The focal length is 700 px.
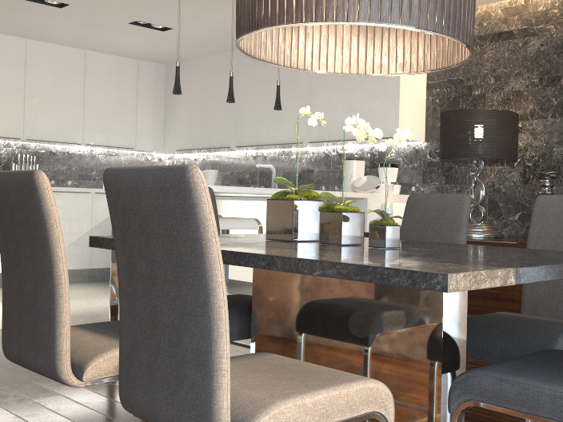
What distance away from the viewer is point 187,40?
721 cm

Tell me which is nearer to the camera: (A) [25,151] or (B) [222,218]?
(B) [222,218]

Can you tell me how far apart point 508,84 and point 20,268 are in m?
4.29

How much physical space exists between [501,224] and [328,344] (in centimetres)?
344

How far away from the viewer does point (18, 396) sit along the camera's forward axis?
3355 mm

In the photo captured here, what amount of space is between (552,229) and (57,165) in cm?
649

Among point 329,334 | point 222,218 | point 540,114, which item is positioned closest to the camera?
point 329,334

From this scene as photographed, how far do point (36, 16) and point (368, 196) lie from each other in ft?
11.3

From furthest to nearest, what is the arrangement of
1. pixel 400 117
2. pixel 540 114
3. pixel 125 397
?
pixel 400 117 > pixel 540 114 > pixel 125 397

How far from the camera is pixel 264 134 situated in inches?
281

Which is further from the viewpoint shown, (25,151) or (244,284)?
(25,151)

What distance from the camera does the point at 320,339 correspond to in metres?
2.38

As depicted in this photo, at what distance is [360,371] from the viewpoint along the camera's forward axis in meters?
2.24

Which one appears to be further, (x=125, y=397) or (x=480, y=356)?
(x=480, y=356)

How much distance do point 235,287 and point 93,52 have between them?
313 centimetres

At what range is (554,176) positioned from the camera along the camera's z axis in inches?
185

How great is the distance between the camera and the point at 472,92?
18.5 ft

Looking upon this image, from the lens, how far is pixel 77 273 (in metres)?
7.75

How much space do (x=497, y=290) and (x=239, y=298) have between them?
2281 mm

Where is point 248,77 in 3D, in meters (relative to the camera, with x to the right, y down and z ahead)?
(-0.33, -1.38, 7.35)

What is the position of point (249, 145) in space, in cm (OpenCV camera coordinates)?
(-32, -68, 732)

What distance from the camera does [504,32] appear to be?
17.7ft

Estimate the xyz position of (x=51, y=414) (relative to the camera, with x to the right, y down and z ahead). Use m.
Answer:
(-0.94, 0.84, 3.07)
